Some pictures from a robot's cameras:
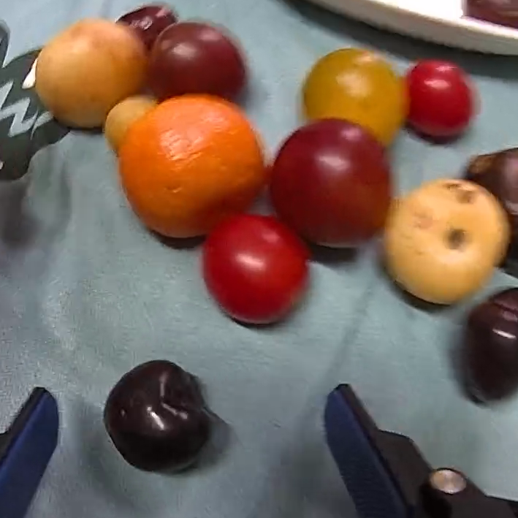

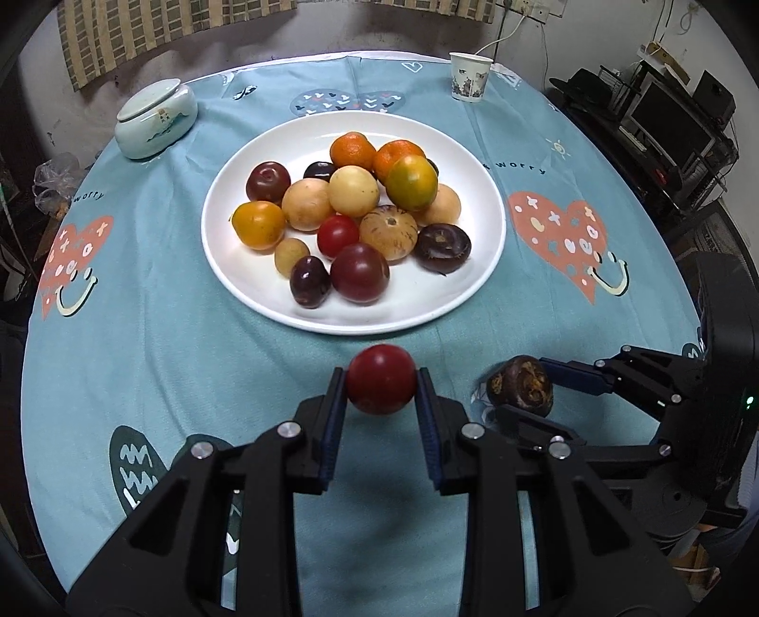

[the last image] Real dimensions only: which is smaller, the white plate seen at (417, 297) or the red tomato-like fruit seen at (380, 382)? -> the red tomato-like fruit
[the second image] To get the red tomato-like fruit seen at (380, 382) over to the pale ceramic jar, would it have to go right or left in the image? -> left
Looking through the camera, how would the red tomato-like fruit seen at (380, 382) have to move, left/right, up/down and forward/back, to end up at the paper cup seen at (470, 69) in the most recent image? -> right 0.141 m, up 0.391 m, forward 0.222 m
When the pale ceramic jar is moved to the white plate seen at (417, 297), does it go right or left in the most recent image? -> right
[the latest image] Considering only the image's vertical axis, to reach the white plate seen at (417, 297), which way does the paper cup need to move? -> down
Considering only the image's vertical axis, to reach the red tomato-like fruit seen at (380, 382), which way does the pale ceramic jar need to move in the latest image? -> down
